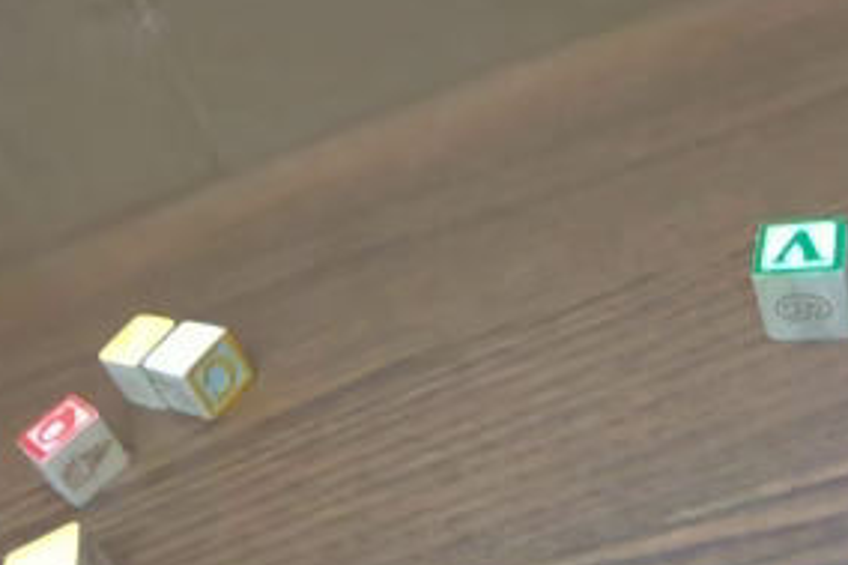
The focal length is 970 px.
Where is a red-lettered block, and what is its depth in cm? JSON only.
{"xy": [73, 446], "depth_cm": 41.3}
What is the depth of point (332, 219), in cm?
54.9
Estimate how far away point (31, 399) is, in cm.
51.5
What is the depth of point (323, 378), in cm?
43.0
